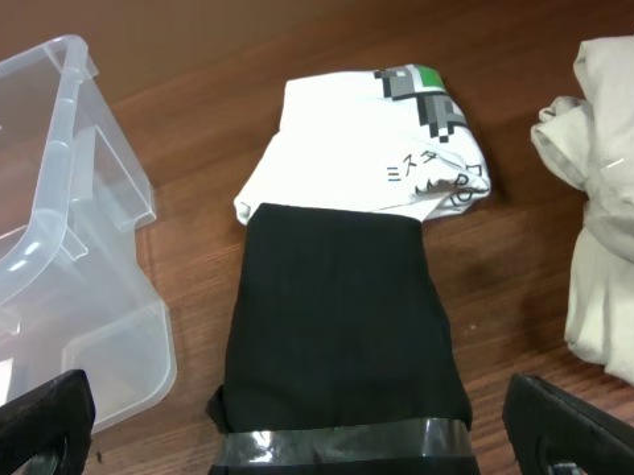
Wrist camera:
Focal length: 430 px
(1) find the forward offset of the black garment at pixel x=341, y=358 from the fingertips along the gripper's pointing direction
(A) 2.4 cm (B) 6.3 cm (C) 1.5 cm (D) 3.9 cm
Solution: (B)
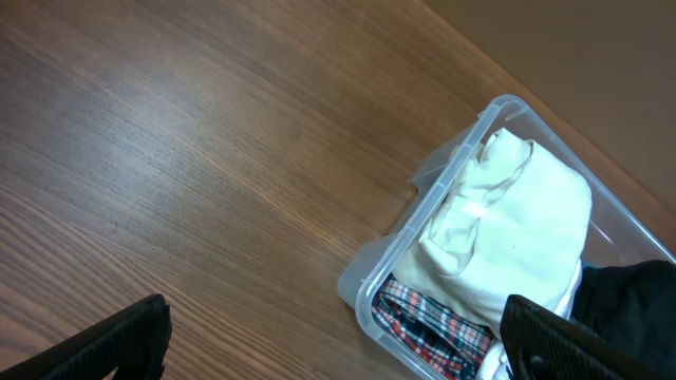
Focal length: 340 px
(2) find the forward offset of the plaid cloth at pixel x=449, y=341 from the fingertips along the gripper's pointing direction
(A) 17.5 cm (B) 9.0 cm
Solution: (A)
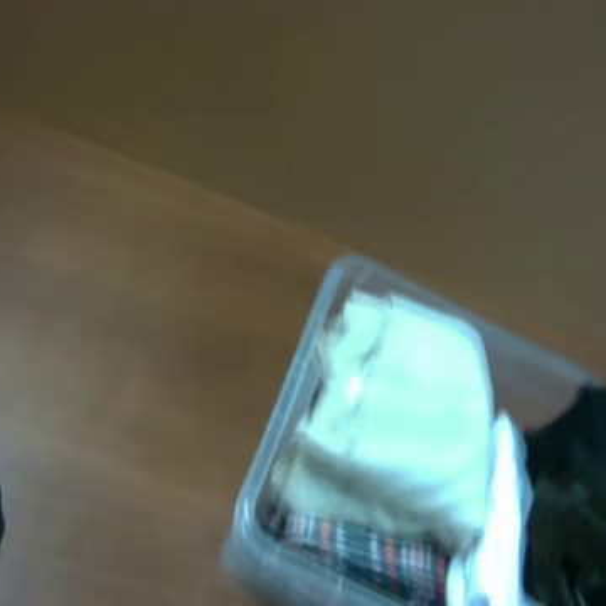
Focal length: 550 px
(3) find the forward offset of the plaid cloth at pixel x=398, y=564 from the fingertips along the gripper's pointing direction
(A) 64.2 cm (B) 113.2 cm (C) 20.6 cm (D) 36.4 cm
Solution: (C)
